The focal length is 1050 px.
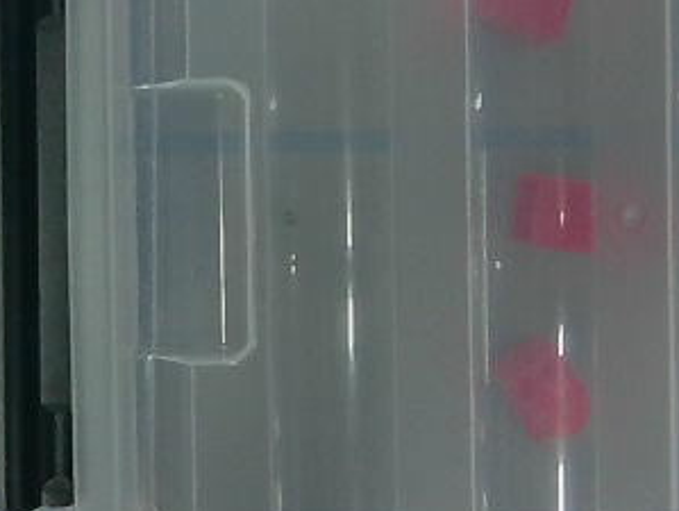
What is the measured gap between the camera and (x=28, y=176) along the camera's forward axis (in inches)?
11.72

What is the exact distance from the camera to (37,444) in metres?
0.307

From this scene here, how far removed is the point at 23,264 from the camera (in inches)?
11.82

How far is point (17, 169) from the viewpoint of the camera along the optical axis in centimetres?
29.6

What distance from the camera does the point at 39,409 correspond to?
12.06 inches
